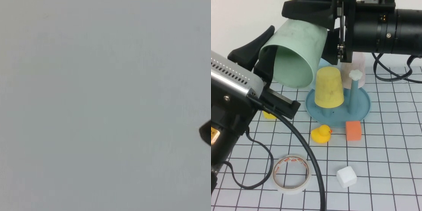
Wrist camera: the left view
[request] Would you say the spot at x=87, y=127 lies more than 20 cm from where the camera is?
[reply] Yes.
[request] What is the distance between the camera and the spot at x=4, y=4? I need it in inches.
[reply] 16.5 in.
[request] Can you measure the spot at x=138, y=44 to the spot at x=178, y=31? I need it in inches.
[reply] 1.6 in.
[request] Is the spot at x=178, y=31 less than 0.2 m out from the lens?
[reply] No.
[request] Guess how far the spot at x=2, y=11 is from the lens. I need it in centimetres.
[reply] 41.9 cm.
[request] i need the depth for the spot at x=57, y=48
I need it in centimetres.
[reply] 42.3 cm.
